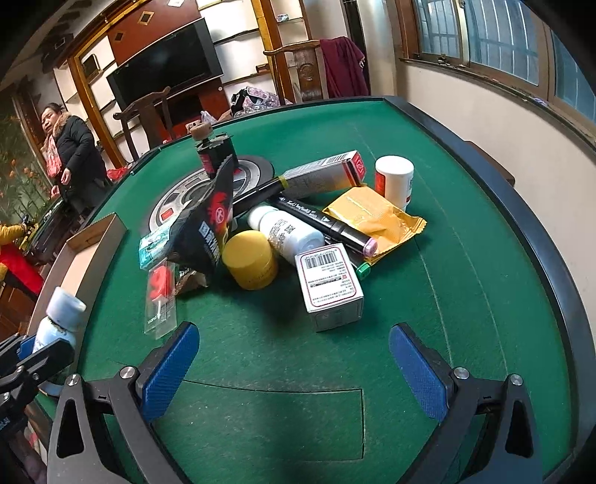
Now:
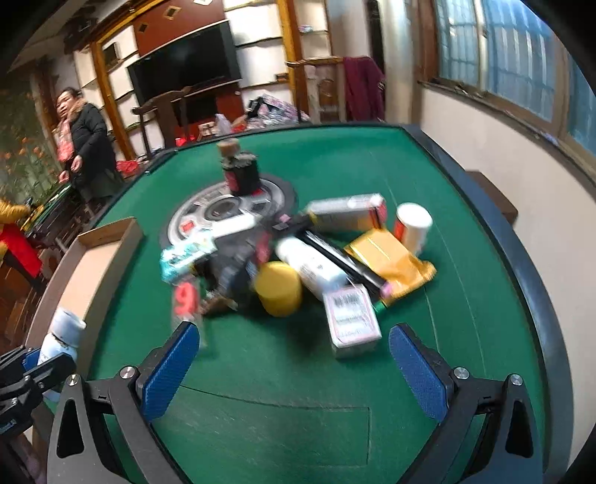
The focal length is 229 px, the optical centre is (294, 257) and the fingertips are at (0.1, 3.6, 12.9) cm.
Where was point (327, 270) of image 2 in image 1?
[298, 230]
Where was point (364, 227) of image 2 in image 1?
[341, 186]
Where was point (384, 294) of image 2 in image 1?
[367, 252]
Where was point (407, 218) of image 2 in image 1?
[386, 168]
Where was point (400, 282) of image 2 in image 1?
[386, 238]
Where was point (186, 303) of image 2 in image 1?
[160, 286]
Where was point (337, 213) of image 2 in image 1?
[310, 173]
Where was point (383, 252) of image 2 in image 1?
[364, 208]
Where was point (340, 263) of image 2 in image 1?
[315, 223]
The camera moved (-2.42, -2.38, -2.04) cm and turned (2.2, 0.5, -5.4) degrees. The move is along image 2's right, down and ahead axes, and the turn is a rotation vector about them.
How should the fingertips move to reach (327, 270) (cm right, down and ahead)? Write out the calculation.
Match in image 1: (298, 230)
Lens distortion: small
Corrected for the turn = (298, 230) rotated by (-2.2, -0.5, 5.4) degrees = (298, 239)
Disparity in y = 239 − 270 = -31 px
Pixels from centre = 239 − 257 = -18 px
Depth = (focal length × move down − pixels from centre × move ahead) / disparity = (229 × (-2.38) − (-18) × (-2.04)) / (-31) = (-545.02 − 36.72) / (-31) = -581.74 / (-31) = 18.8 cm
Right of the camera = (x − centre x) × depth / focal length = (327 − 294) × 18.8 / 229 = 2.7 cm
Down from the camera = (y − centre y) × depth / focal length = (270 − 257) × 18.8 / 229 = 1.1 cm
From the fingertips = (right, down, depth) − fingertips = (2.7, 1.1, 18.8) − (0.1, 3.6, 12.9) = (2.6, -2.5, 5.9) cm
Between the fingers? no
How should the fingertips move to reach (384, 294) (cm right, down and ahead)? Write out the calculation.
Match in image 1: (367, 252)
Lens distortion: too large to triangulate
Depth by eye ≈ 18.1 cm
Right of the camera ≈ 7.6 cm
Down from the camera ≈ 3.1 cm
From the fingertips = (right, down, depth) − fingertips = (7.6, 3.1, 18.1) − (0.1, 3.6, 12.9) = (7.5, -0.5, 5.2) cm
Between the fingers? no
